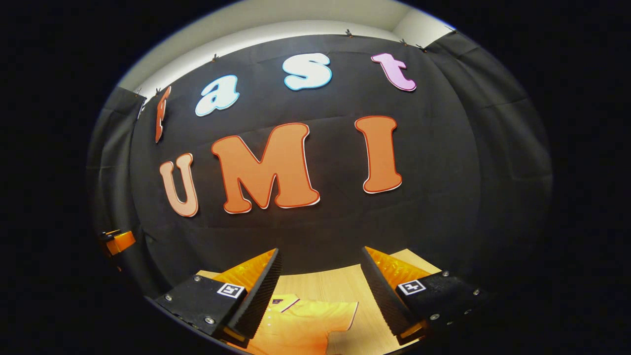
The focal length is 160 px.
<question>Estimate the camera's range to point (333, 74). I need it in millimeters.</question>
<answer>484 millimeters from the camera.</answer>
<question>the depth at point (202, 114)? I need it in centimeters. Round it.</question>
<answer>48 centimeters from the camera.</answer>
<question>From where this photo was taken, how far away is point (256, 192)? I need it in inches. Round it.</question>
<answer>21 inches or so.</answer>
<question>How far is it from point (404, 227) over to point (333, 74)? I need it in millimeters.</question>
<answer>Straight line: 776 millimeters.</answer>
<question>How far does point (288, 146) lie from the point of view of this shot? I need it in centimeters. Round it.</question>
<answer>Around 51 centimeters.</answer>
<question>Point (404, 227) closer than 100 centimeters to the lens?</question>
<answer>Yes</answer>
